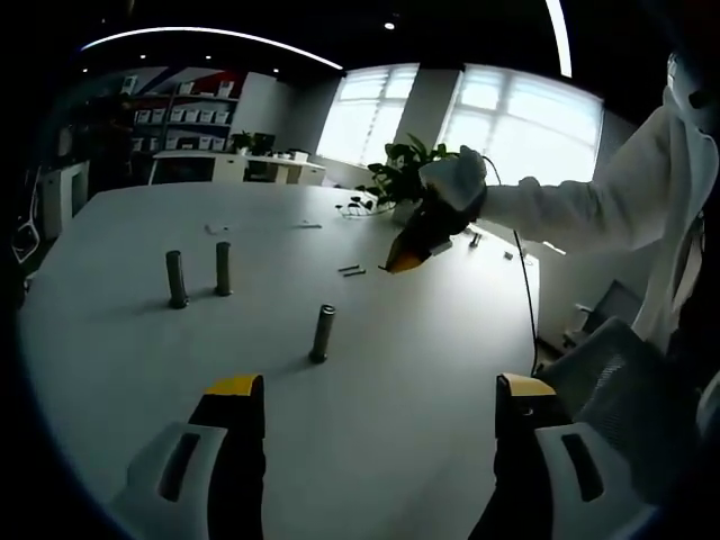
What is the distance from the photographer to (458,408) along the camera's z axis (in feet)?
0.697

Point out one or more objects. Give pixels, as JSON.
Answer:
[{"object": "ceiling strip light", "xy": [204, 29]}, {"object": "windows", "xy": [518, 113]}]

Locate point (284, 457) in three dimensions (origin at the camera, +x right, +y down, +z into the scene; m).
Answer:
(-0.066, 0.132, 0.126)

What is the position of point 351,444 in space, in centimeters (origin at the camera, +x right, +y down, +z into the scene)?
(-1.9, 13.5, 15.4)

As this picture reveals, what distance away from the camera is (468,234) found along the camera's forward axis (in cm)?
131.4

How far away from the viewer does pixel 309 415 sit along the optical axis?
167 millimetres

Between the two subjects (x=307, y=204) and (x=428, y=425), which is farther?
(x=307, y=204)

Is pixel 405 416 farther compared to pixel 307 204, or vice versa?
pixel 307 204

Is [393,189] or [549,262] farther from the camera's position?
[549,262]

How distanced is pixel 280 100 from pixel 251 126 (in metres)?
0.976

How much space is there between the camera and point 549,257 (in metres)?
1.907

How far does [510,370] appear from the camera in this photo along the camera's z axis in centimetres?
29.2

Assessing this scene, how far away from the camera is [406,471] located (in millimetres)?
140

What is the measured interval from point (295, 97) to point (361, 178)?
356.7cm

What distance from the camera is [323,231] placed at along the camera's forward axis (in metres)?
0.583

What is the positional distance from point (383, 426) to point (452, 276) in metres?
0.459

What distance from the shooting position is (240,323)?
23.0 centimetres

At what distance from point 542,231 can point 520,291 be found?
1.519 ft
